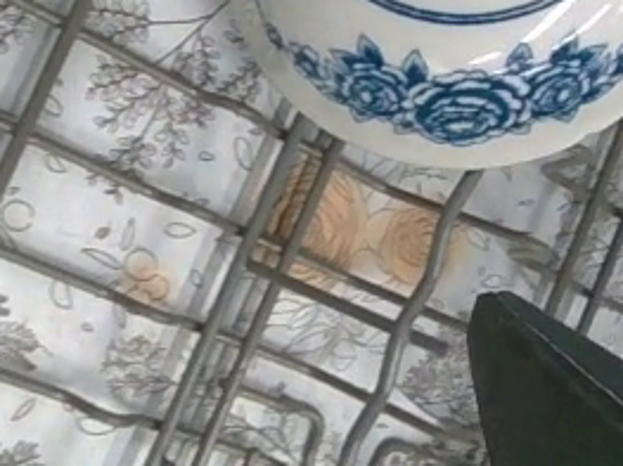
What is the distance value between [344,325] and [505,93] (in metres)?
0.113

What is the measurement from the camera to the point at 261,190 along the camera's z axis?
28.1cm

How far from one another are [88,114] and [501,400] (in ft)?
0.505

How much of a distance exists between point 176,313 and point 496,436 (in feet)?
0.499

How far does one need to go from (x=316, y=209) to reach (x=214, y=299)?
0.038 m

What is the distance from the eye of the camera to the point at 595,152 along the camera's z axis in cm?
34.9

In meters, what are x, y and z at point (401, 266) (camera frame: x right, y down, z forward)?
(0.027, 0.010, 0.316)

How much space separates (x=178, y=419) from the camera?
280mm

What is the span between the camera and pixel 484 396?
146 mm

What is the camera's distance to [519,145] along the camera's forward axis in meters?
0.233

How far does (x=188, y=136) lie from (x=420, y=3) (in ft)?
0.292

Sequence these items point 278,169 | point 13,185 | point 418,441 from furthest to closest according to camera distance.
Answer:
point 418,441 > point 278,169 > point 13,185

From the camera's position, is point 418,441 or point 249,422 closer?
point 249,422

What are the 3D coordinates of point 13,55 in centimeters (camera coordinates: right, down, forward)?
(-7.4, -4.4, 24.4)

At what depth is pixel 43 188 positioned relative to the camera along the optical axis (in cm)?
25.5

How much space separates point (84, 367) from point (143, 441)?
1.13 inches

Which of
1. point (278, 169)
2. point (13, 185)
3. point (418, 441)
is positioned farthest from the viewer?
point (418, 441)

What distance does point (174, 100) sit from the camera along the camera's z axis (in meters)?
0.268

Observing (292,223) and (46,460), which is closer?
(46,460)

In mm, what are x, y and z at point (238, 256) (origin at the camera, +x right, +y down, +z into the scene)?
(-21, 6, 279)

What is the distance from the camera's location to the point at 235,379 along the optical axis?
0.937ft

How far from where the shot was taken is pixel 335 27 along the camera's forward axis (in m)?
0.215

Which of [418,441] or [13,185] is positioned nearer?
[13,185]
